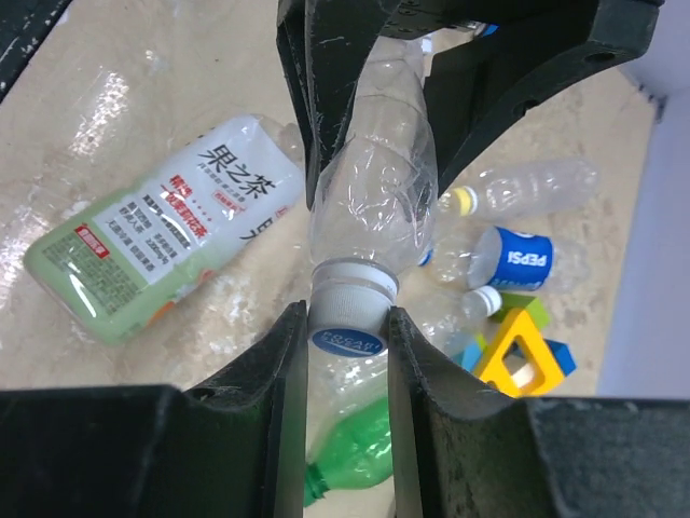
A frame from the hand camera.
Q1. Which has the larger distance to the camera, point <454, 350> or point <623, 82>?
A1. point <623, 82>

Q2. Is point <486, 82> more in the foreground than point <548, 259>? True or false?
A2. true

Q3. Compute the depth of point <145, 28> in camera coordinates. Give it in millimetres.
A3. 336 millimeters

